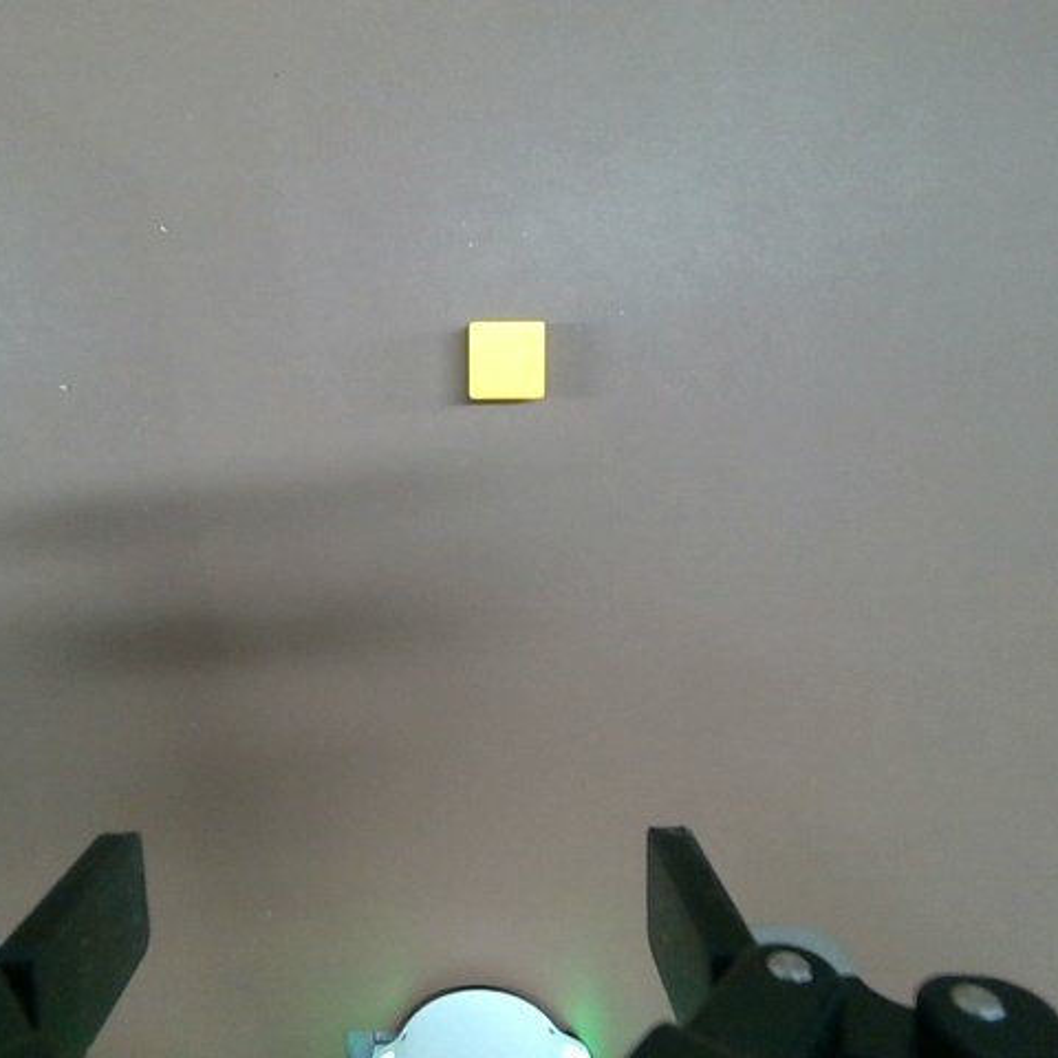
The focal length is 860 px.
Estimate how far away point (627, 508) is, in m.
0.625
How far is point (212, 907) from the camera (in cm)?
71.3
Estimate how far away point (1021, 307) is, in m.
0.584
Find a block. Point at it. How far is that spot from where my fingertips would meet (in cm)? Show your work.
Where the fingertips would meet: at (396, 843), depth ≈ 16.4 cm
Block: at (503, 347), depth ≈ 55.7 cm
Forward = object depth − fingertip depth = 55.7 − 16.4 = 39.3 cm
Right of the fingertips ≈ 4.4 cm
Down from the fingertips ≈ -18.1 cm
Distance = √(forward² + right² + down²) = √(39.3² + 4.4² + (-18.1)²) = 43.5 cm
